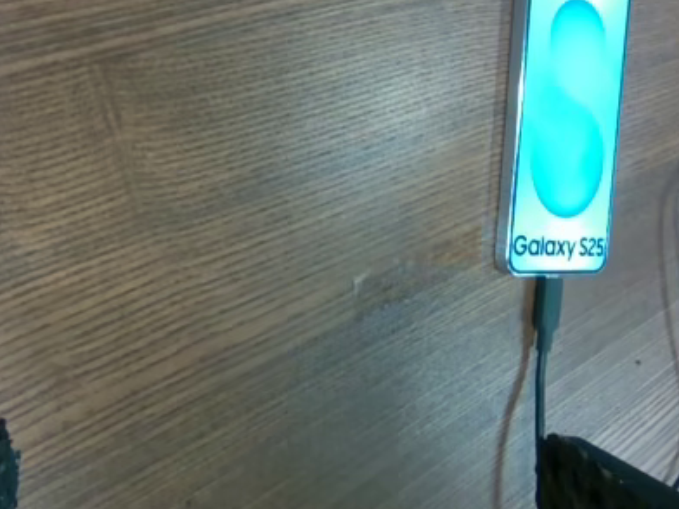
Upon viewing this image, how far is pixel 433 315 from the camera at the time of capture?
22.7 centimetres

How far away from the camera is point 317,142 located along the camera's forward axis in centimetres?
18.9

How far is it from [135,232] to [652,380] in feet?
0.982

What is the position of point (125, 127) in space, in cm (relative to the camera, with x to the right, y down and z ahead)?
(-6.0, -3.5, 15.2)

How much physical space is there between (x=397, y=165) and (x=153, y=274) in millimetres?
98

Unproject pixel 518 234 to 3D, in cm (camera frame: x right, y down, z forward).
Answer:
(7.3, -0.8, 24.0)

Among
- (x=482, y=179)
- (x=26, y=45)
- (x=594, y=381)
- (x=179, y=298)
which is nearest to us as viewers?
(x=26, y=45)

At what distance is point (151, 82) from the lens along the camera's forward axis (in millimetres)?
155

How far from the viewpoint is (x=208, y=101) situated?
16.6cm

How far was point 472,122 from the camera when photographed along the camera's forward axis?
0.229 metres

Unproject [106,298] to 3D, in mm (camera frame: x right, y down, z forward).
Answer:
(-66, 12, 153)

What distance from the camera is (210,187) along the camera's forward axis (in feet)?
0.552

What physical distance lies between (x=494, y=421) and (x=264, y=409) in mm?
118

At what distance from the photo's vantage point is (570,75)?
0.248 meters

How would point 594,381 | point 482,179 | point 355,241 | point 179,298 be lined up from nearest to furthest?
point 179,298
point 355,241
point 482,179
point 594,381

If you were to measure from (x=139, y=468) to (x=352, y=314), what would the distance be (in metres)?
0.087

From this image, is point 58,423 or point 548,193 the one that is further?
point 548,193

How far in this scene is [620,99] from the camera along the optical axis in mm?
270

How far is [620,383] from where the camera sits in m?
0.311

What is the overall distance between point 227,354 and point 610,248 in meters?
0.209

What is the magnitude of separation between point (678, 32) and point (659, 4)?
0.023 metres

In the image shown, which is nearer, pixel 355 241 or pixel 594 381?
pixel 355 241

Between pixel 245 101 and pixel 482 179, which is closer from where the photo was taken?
pixel 245 101
